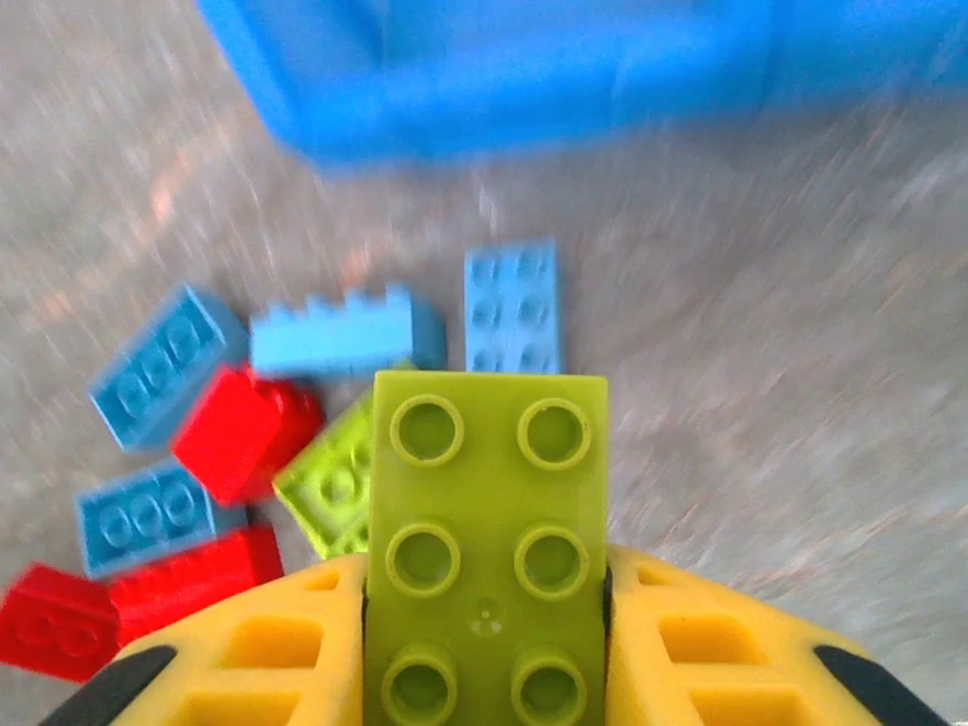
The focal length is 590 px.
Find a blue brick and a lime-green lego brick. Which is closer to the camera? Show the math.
Blue brick: at (156, 378), depth: about 23.7 cm
Lime-green lego brick: at (486, 619), depth: about 7.3 cm
Comparison: 7.3 < 23.7
Answer: lime-green lego brick
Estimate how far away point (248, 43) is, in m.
0.18
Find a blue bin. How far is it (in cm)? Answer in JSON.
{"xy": [728, 56], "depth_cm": 15.9}
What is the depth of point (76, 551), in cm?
26.3
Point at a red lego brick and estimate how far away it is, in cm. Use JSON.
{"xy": [58, 619], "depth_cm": 23.4}
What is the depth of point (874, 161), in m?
0.19
